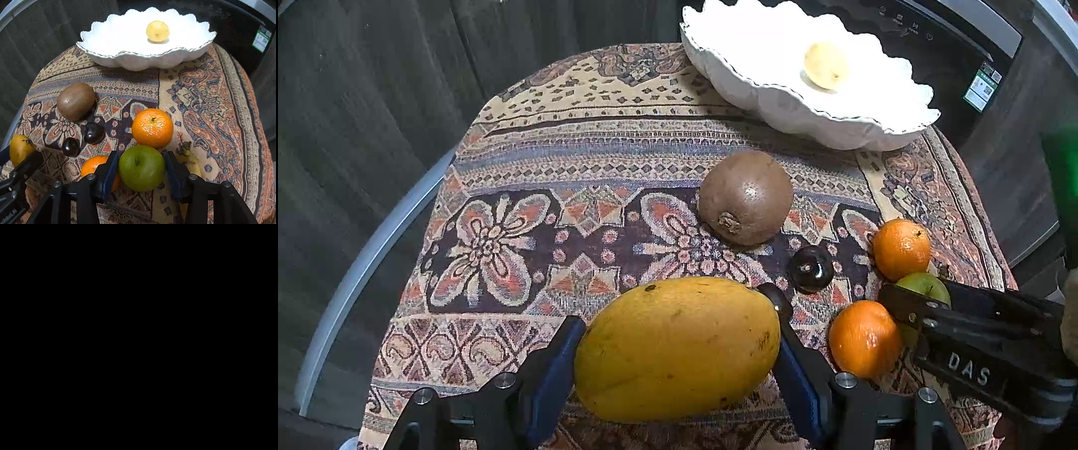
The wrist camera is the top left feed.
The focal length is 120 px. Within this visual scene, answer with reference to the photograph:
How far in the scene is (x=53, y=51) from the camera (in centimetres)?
33.6

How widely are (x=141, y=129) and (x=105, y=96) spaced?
99mm

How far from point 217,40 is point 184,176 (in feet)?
1.374

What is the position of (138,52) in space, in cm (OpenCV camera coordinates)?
(-0.1, -12.9, 23.4)

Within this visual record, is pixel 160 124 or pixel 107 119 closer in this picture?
pixel 160 124

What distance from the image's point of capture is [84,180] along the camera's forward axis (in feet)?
0.205

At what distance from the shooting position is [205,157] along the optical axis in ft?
0.409

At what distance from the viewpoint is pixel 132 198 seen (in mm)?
113

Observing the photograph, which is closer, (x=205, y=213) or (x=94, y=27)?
(x=205, y=213)

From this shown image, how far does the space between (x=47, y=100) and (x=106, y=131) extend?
18.3 cm

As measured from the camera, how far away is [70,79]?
0.771ft

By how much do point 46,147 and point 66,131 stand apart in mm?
54

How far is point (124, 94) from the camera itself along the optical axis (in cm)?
19.0

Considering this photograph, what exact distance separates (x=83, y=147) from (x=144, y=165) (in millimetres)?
106

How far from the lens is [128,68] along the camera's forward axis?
0.171 m

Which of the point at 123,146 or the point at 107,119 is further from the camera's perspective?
the point at 107,119

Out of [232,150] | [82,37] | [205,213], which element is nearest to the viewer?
[205,213]

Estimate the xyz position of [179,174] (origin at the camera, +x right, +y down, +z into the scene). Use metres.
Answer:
(0.028, 0.042, 0.070)

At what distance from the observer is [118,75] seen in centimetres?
21.4

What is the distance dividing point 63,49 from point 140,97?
1.423ft

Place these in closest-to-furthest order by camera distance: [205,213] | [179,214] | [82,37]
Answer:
[205,213], [179,214], [82,37]

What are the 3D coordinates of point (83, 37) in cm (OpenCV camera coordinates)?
(-11.8, -16.6, 20.7)

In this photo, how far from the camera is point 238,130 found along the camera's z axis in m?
0.131
